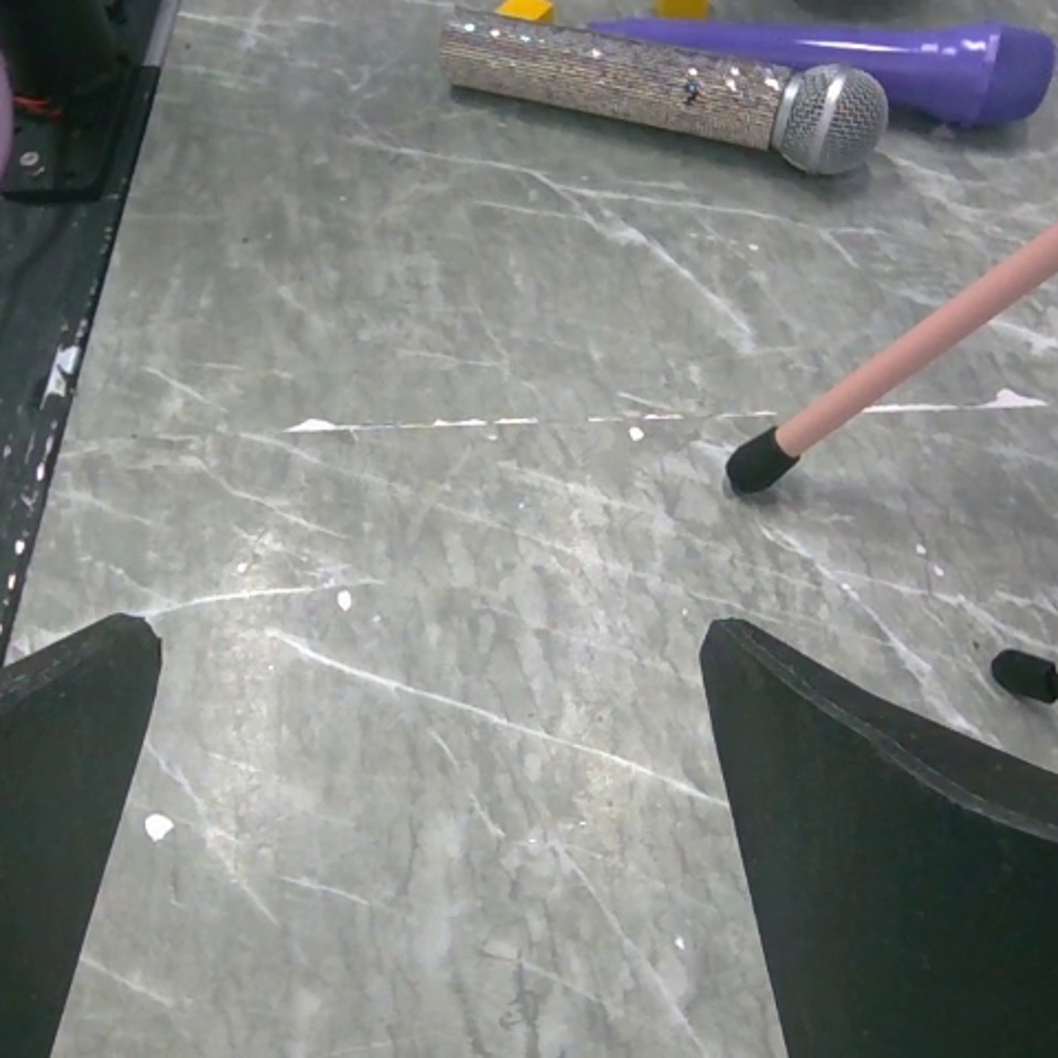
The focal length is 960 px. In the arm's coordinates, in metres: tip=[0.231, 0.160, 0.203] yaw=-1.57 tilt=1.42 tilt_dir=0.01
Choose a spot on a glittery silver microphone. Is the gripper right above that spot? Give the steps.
Glittery silver microphone: pixel (807, 115)
Where the gripper would land: (482, 892)
Offset right in the picture ≈ 0.159 m
Offset up in the picture ≈ 0.341 m
Picture right, in the arm's axes = (cos(yaw), sin(yaw)) = (cos(-1.57), sin(-1.57)) = (0.001, -1.000)
Picture up, in the arm's axes = (-sin(yaw), cos(yaw)) = (1.000, 0.001)
Move = offset right * picture right + offset up * picture up = 0.159 * (0.001, -1.000) + 0.341 * (1.000, 0.001) = (0.341, -0.159) m
New position = tip + move = (0.231, 0.160) + (0.341, -0.159) = (0.572, 0.001) m
Distance to move = sqrt(0.341^2 + (-0.159)^2) = 0.376 m
Lined up (within 0.02 m)? 0.376 >= 0.02, so no
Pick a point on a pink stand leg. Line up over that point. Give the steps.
Pink stand leg: pixel (968, 309)
Where the gripper would land: (482, 892)
Offset right in the picture ≈ 0.167 m
Offset up in the picture ≈ 0.165 m
Picture right, in the arm's axes = (cos(yaw), sin(yaw)) = (cos(-1.57), sin(-1.57)) = (0.001, -1.000)
Picture up, in the arm's axes = (-sin(yaw), cos(yaw)) = (1.000, 0.001)
Move = offset right * picture right + offset up * picture up = 0.167 * (0.001, -1.000) + 0.165 * (1.000, 0.001) = (0.165, -0.167) m
New position = tip + move = (0.231, 0.160) + (0.165, -0.167) = (0.396, -0.007) m
Distance to move = sqrt(0.165^2 + (-0.167)^2) = 0.235 m
Lined up already (within 0.02 m)? 0.235 >= 0.02, so no
